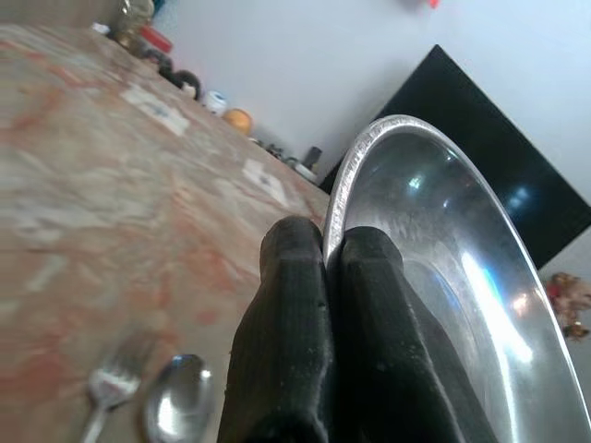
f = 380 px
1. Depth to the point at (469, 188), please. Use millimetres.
199 mm
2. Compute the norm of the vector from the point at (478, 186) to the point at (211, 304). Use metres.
0.23 m
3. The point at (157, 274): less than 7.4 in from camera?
no
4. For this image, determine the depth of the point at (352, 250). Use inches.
3 in
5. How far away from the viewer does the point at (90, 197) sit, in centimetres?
33 cm
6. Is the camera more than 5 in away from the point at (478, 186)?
yes
